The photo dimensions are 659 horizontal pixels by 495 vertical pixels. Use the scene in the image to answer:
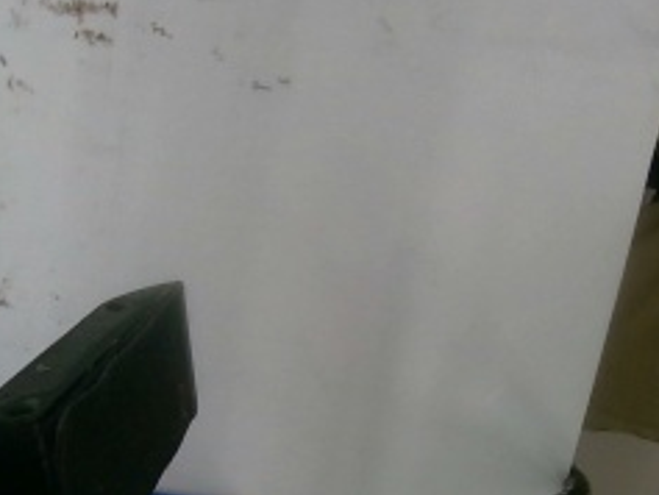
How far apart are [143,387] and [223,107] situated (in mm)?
187

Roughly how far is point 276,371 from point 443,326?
75 mm

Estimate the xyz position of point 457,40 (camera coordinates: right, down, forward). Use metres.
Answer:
(0.051, -0.083, 0.242)

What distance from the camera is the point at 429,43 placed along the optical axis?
0.24 meters

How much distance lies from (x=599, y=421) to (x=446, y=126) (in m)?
0.25

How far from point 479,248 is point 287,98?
10.0cm

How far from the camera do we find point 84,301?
267 mm

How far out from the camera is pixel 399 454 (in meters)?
0.26

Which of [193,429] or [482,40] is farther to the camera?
[193,429]

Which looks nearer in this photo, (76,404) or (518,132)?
(76,404)

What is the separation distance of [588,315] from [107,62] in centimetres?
22.5

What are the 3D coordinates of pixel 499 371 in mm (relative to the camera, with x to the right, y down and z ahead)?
(74, 54, 255)

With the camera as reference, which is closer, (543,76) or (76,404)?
(76,404)

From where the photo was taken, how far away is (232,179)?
255 millimetres

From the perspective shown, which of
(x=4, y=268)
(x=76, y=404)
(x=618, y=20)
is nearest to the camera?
(x=76, y=404)

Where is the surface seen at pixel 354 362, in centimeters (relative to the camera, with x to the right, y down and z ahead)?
(1.1, 5.0, 26.0)

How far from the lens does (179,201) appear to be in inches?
10.16

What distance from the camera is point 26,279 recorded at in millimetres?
267

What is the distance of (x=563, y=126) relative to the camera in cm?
24.2

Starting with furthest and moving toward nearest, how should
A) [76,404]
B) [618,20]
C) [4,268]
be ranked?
[4,268], [618,20], [76,404]

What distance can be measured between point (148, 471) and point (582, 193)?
0.21m

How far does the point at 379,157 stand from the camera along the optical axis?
0.818 feet

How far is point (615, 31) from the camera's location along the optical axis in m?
0.24
